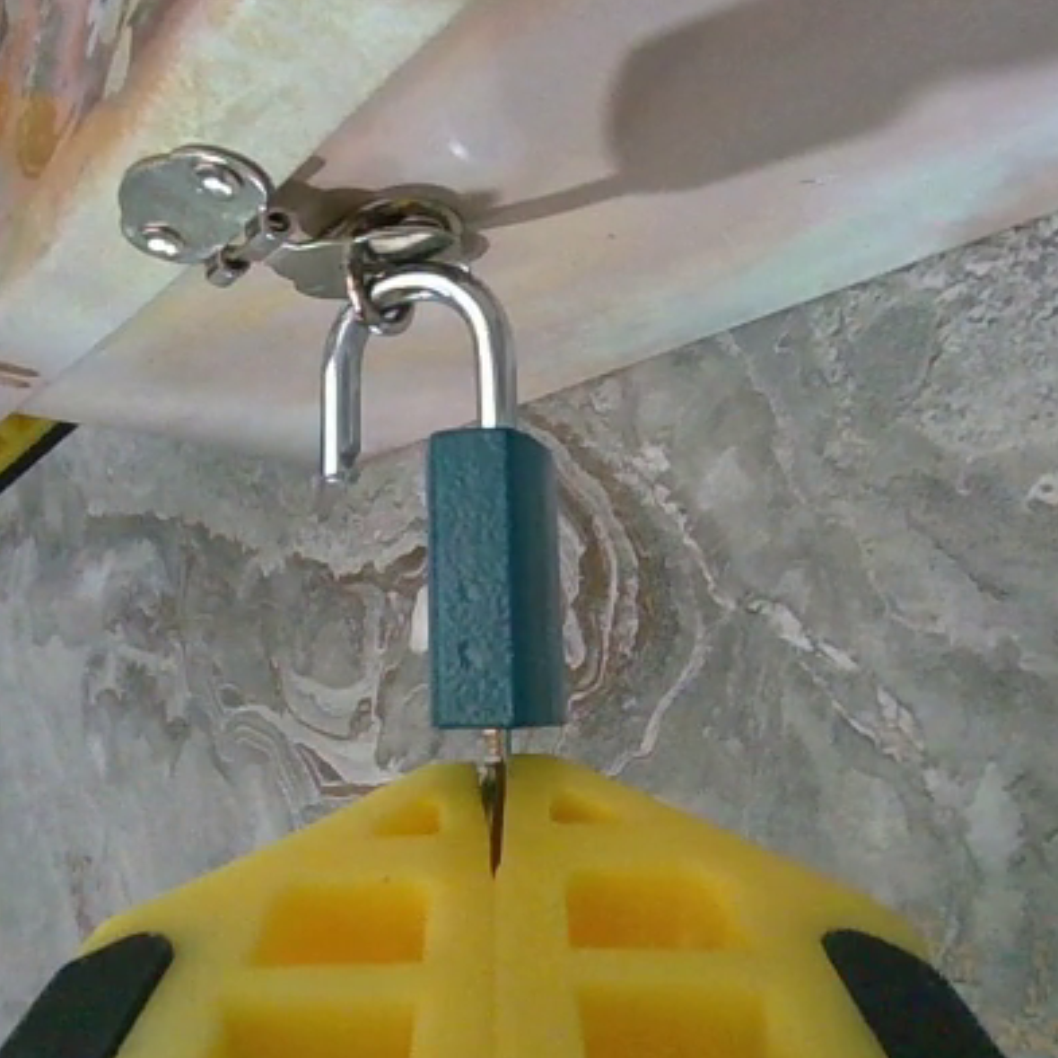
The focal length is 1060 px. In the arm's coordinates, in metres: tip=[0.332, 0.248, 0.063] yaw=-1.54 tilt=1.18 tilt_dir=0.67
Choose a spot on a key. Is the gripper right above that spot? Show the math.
Key: at (488, 773)
Where the gripper would land: (842, 819)
Error right in the picture ≈ 0.006 m, after correcting for the viewing angle (in raw pixels, the point is left of the landing spot)
Error up in the picture ≈ 0.003 m
Picture right, in the arm's axes = (cos(yaw), sin(yaw)) = (cos(-1.54), sin(-1.54)) = (0.031, -1.000)
Picture up, in the arm's axes = (-sin(yaw), cos(yaw)) = (1.000, 0.031)
Move = error right · picture right + error up · picture up = 0.006 · (0.031, -1.000) + 0.003 · (1.000, 0.031) = (0.003, -0.006) m
Goal = tip + move = (0.332, 0.248) + (0.003, -0.006) = (0.335, 0.242) m
Length of the move = √(0.003² + (-0.006)²) = 0.007 m
Lined up (within 0.02 m)? 0.007 < 0.02, so yes
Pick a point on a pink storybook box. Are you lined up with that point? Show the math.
Pink storybook box: at (426, 14)
Where the gripper would land: (842, 819)
Error right in the picture ≈ 0.031 m, after correcting for the viewing angle (in raw pixels, the point is left of the landing spot)
Error up in the picture ≈ 0.054 m
Picture right, in the arm's axes = (cos(yaw), sin(yaw)) = (cos(-1.54), sin(-1.54)) = (0.031, -1.000)
Picture up, in the arm's axes = (-sin(yaw), cos(yaw)) = (1.000, 0.031)
Move = error right · picture right + error up · picture up = 0.031 · (0.031, -1.000) + 0.054 · (1.000, 0.031) = (0.055, -0.029) m
Goal = tip + move = (0.332, 0.248) + (0.055, -0.029) = (0.387, 0.219) m
Length of the move = √(0.055² + (-0.029)²) = 0.062 m
Lined up (within 0.02 m)? 0.062 ≥ 0.02, so no
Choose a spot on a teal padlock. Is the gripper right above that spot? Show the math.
Teal padlock: at (496, 585)
Where the gripper would land: (842, 819)
Error right in the picture ≈ 0.014 m, after correcting for the viewing angle (in raw pixels, the point is left of the landing spot)
Error up in the picture ≈ 0.018 m
Picture right, in the arm's axes = (cos(yaw), sin(yaw)) = (cos(-1.54), sin(-1.54)) = (0.031, -1.000)
Picture up, in the arm's axes = (-sin(yaw), cos(yaw)) = (1.000, 0.031)
Move = error right · picture right + error up · picture up = 0.014 · (0.031, -1.000) + 0.018 · (1.000, 0.031) = (0.018, -0.013) m
Goal = tip + move = (0.332, 0.248) + (0.018, -0.013) = (0.350, 0.235) m
Length of the move = √(0.018² + (-0.013)²) = 0.022 m
Lined up (within 0.02 m)? 0.022 ≥ 0.02, so no
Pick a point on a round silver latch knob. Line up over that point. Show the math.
Round silver latch knob: at (192, 200)
Where the gripper would land: (842, 819)
Error right in the picture ≈ -0.004 m
Error up in the picture ≈ 0.055 m
Picture right, in the arm's axes = (cos(yaw), sin(yaw)) = (cos(-1.54), sin(-1.54)) = (0.031, -1.000)
Picture up, in the arm's axes = (-sin(yaw), cos(yaw)) = (1.000, 0.031)
Move = error right · picture right + error up · picture up = -0.004 · (0.031, -1.000) + 0.055 · (1.000, 0.031) = (0.055, 0.006) m
Goal = tip + move = (0.332, 0.248) + (0.055, 0.006) = (0.387, 0.254) m
Length of the move = √(0.055² + 0.006²) = 0.055 m
Lined up to begin with (within 0.02 m)? 0.055 ≥ 0.02, so no
